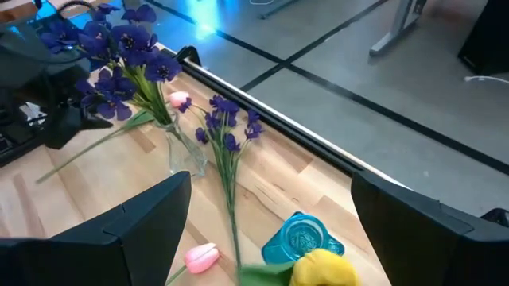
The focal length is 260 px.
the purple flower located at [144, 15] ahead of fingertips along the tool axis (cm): 19.9
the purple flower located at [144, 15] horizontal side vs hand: left
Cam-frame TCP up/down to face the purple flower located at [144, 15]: up
